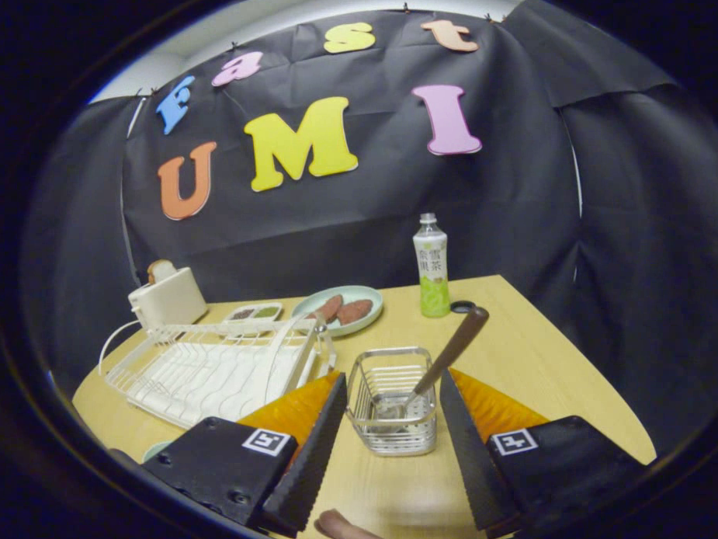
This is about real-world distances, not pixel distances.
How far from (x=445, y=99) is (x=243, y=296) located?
3.264 ft

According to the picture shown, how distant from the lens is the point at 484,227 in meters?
0.666

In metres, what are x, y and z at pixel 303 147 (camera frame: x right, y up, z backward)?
(-0.180, 0.416, -0.657)

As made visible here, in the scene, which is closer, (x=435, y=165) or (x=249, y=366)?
(x=249, y=366)

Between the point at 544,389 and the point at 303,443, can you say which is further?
the point at 544,389

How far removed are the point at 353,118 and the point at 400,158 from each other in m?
0.211

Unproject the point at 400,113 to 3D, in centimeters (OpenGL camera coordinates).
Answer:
(10.0, 53.3, -59.2)

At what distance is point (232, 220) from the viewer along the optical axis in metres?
0.745

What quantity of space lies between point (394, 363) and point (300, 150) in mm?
694

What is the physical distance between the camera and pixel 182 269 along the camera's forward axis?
0.580 meters

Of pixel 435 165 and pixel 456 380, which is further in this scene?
pixel 435 165

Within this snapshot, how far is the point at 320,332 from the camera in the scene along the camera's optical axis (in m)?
0.347

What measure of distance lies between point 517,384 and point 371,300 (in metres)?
0.370

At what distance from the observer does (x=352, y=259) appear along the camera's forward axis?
2.427 feet

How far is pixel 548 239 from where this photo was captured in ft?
2.099

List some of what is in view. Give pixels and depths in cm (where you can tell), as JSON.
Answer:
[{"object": "light green dish", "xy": [339, 309], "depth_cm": 53.0}, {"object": "dark cap", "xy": [463, 307]}, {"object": "spoon", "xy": [445, 356], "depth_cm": 13.7}, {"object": "wire basket", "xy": [393, 400]}, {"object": "bottle", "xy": [431, 274], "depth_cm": 42.6}, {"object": "dish rack", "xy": [216, 367], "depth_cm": 35.7}]

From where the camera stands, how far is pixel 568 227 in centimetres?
61.2

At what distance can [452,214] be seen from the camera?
66.9cm
